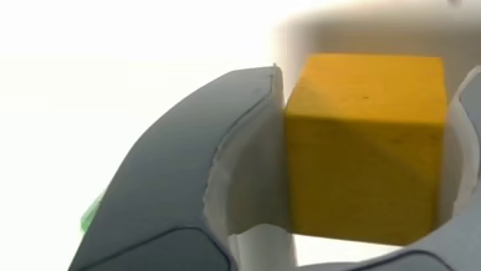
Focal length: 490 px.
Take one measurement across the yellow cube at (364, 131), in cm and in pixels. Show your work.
Real size: about 5.2 cm
Edge pixels: (360, 240), (368, 55)
Apparent size = sqrt((368 - 360)^2 + (240 - 55)^2) = 185 px
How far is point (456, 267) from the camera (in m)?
0.061
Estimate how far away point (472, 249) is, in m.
0.063
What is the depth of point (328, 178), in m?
0.119
